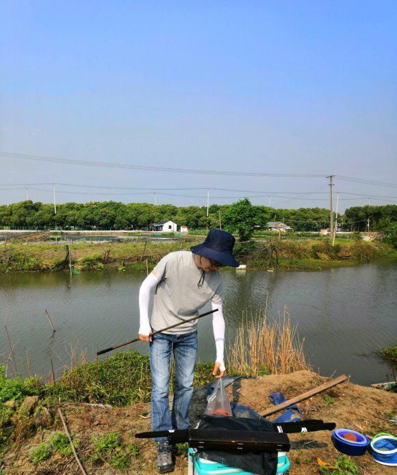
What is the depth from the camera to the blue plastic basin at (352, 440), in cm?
267.0
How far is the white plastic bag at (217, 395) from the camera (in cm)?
245.9
